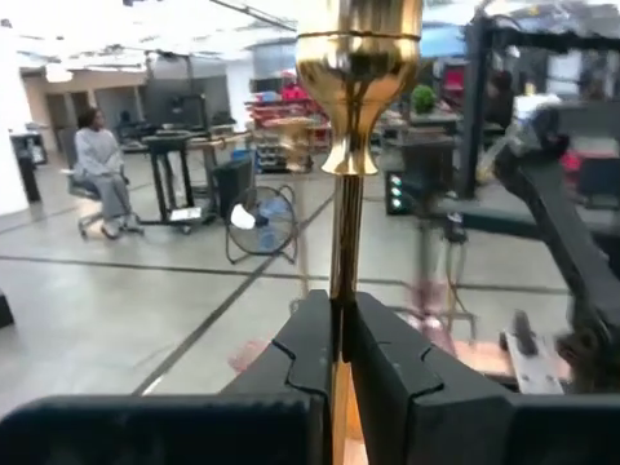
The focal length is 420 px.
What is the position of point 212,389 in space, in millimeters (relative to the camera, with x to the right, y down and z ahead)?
(-456, 732, 1928)

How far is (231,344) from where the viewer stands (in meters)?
2.29

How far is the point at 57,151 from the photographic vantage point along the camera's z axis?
5.46 metres

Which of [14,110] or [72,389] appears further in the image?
[14,110]

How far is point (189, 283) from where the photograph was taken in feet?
10.00

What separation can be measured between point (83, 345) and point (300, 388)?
269.9 cm

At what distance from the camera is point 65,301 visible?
2889 mm

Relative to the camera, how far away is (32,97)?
201.57 inches

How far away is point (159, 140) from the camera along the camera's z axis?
12.605 feet

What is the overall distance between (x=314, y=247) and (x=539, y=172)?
301.3cm

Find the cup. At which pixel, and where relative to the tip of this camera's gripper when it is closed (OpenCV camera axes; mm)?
(357, 65), offset (2, -54, -25)

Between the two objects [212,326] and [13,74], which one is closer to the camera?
[212,326]

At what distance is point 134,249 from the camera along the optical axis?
374.5 centimetres

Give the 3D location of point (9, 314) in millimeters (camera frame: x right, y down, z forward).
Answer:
(-1929, 526, 2615)

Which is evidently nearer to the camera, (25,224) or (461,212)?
(461,212)

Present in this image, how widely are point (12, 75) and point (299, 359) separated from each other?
615.3 cm

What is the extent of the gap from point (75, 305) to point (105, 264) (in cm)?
72.6

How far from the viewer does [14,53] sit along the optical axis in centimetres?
475.7
